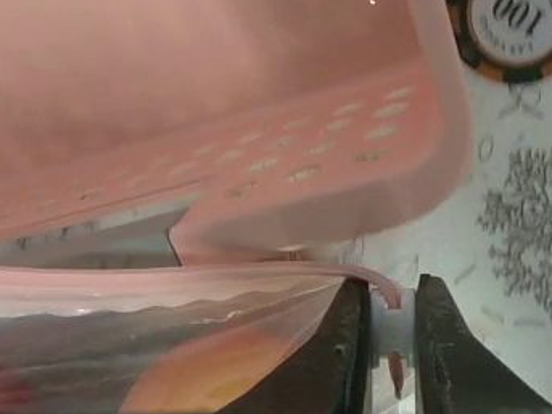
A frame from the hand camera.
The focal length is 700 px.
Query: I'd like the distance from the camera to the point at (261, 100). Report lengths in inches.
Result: About 8.4in.
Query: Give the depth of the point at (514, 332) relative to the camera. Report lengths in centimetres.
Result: 21.7cm.
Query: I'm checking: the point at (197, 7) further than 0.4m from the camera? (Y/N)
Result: N
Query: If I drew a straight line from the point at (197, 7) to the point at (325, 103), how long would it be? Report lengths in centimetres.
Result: About 4.7cm, straight-line.
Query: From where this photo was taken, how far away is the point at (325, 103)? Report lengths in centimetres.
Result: The depth is 20.2cm.
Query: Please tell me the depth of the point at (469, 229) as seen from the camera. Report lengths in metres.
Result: Roughly 0.210m.
